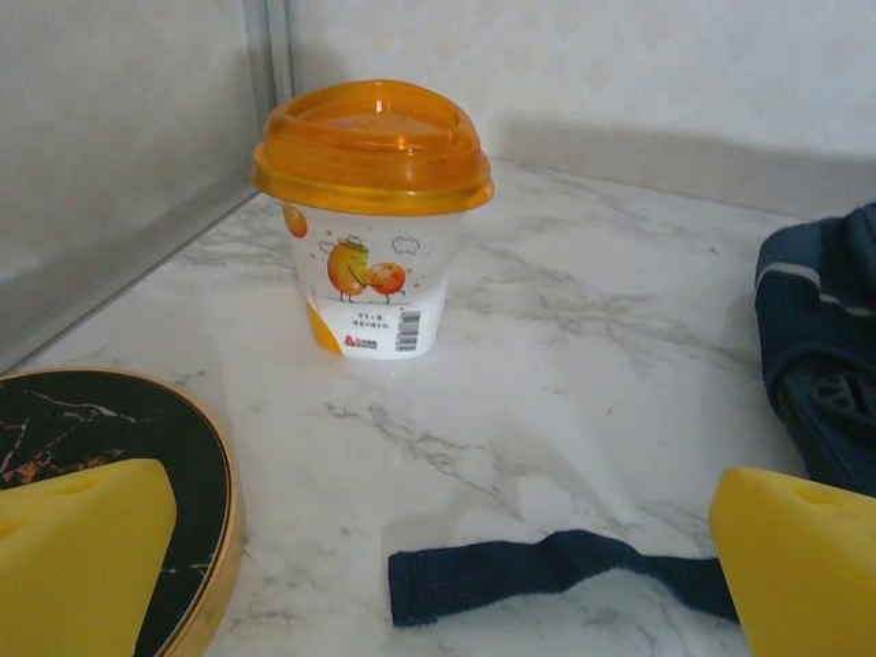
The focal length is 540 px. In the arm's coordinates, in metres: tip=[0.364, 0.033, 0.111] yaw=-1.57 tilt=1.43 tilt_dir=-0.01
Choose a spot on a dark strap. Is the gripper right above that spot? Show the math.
Dark strap: at (448, 581)
Spot straight below the gripper: below the picture
Error right in the picture ≈ 0.010 m
Error up in the picture ≈ 0.034 m
Picture right, in the arm's axes = (cos(yaw), sin(yaw)) = (cos(-1.57), sin(-1.57)) = (0.001, -1.000)
Picture up, in the arm's axes = (-sin(yaw), cos(yaw)) = (1.000, 0.001)
Move = error right · picture right + error up · picture up = 0.010 · (0.001, -1.000) + 0.034 · (1.000, 0.001) = (0.034, -0.010) m
Target = tip + move = (0.364, 0.033) + (0.034, -0.010) = (0.398, 0.023) m
Length of the move = √(0.034² + (-0.010)²) = 0.035 m
Lined up (within 0.02 m)? 0.035 ≥ 0.02, so no
